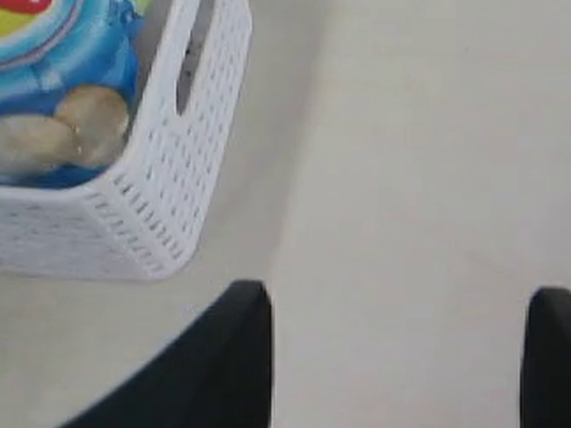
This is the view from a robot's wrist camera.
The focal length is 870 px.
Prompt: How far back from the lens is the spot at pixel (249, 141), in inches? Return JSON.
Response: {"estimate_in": 13.3}

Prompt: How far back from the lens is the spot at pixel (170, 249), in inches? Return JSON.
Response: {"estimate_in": 11.2}

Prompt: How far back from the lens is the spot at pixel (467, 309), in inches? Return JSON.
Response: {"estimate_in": 11.6}

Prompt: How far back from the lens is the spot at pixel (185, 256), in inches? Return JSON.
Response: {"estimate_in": 11.7}

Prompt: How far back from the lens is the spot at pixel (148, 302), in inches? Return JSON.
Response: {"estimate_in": 12.4}

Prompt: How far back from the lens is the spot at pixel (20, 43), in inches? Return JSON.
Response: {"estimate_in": 8.7}

